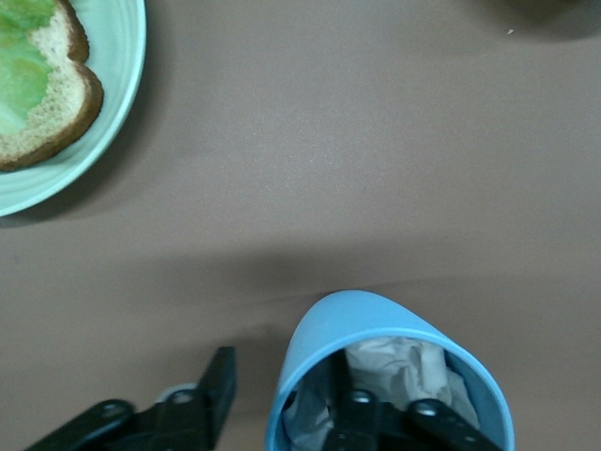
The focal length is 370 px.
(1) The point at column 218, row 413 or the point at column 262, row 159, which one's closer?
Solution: The point at column 218, row 413
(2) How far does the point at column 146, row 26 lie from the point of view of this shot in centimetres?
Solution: About 20 centimeters
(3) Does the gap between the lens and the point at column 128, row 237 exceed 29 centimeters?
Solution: Nope
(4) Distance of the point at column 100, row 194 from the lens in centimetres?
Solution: About 21 centimeters
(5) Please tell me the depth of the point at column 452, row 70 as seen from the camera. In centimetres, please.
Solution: About 21 centimeters
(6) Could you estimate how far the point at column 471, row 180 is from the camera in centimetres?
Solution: About 21 centimeters
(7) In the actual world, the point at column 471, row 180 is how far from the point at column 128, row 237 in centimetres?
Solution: About 20 centimeters
